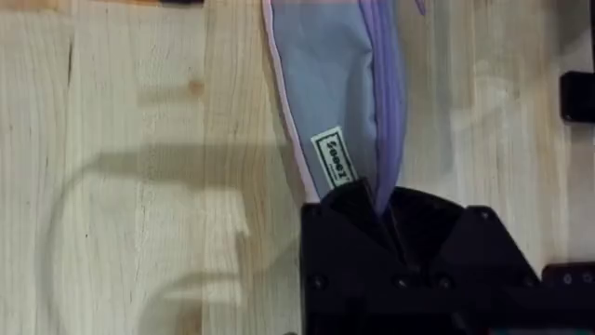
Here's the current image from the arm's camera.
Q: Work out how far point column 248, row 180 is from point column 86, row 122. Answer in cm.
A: 12.0 centimetres
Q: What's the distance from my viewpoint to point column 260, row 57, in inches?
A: 10.4 inches
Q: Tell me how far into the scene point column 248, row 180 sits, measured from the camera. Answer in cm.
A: 25.6 centimetres
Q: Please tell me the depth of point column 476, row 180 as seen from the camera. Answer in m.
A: 0.292 metres
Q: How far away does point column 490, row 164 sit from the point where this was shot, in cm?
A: 29.6 centimetres
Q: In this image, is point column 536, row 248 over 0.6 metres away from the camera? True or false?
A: false
